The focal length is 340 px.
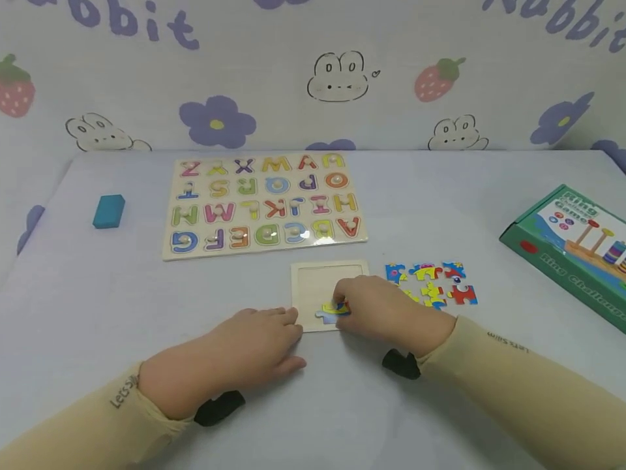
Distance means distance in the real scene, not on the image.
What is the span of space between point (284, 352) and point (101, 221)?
0.36 meters

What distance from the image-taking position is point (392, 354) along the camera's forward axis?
39.1 centimetres

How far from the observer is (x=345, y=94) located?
0.54m

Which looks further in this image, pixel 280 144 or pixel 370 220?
pixel 280 144

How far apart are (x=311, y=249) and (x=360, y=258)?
0.07m

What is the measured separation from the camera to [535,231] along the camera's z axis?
46.2 centimetres

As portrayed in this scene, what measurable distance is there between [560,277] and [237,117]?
563 millimetres

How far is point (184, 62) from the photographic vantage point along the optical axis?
504 mm

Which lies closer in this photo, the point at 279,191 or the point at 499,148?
the point at 279,191

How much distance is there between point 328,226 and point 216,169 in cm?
23.4

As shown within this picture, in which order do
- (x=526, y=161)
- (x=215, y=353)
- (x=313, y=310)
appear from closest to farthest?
1. (x=215, y=353)
2. (x=313, y=310)
3. (x=526, y=161)

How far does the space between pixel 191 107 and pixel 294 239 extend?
0.960 ft

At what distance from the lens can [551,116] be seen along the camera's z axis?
58.7 cm

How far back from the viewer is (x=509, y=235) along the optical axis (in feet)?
1.63

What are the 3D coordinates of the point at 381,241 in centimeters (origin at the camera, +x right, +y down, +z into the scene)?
(10.5, 1.1, 51.4)

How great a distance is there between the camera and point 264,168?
60.4cm

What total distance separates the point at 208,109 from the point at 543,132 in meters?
0.61

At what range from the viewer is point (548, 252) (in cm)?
46.0

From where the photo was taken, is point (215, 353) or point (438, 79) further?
point (438, 79)

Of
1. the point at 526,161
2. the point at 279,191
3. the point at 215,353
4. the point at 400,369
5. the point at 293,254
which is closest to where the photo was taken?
the point at 215,353

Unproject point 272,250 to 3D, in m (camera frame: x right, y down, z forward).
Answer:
(-0.058, 0.026, 0.501)

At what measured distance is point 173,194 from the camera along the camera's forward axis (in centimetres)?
56.7

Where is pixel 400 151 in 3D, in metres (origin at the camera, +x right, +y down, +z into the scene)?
(0.169, -0.178, 0.643)
